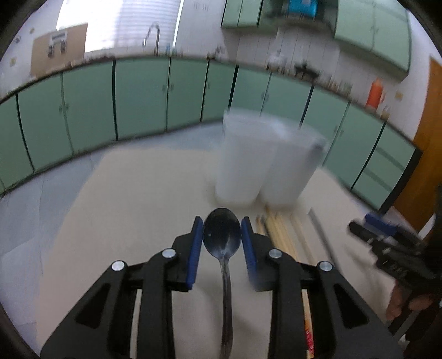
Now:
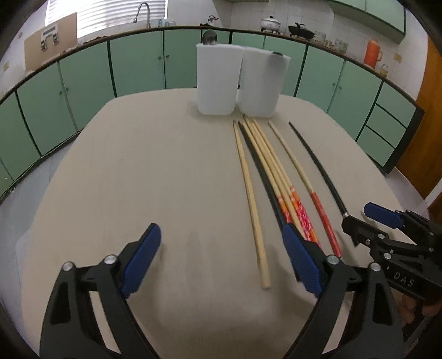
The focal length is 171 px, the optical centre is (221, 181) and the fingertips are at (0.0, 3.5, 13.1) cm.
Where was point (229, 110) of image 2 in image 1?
[252, 198]
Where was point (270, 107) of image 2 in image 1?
[294, 196]
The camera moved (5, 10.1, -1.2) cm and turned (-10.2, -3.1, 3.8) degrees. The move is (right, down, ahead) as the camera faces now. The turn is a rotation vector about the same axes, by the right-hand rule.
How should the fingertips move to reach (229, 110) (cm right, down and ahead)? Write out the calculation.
Same point in image 1: (252, 198)
Lens distortion: too large to triangulate
Depth ≈ 27.4 cm
Right of the camera ≈ 1.4 cm
Down from the camera ≈ -12.1 cm
Offset = (right, down, depth) − fingertips = (1.4, -12.1, 27.4) − (0.0, 3.5, 13.1) = (1.4, -15.6, 14.3) cm
Between the fingers? no
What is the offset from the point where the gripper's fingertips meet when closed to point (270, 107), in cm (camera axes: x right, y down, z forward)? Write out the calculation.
Same point in image 1: (294, 196)
Lens distortion: too large to triangulate
Depth ≈ 26.8 cm
Right of the camera ≈ 8.5 cm
Down from the camera ≈ -13.0 cm
Offset = (right, down, depth) − fingertips = (8.5, -13.0, 26.8) − (0.0, 3.5, 13.1) = (8.5, -16.5, 13.7) cm
Between the fingers? no
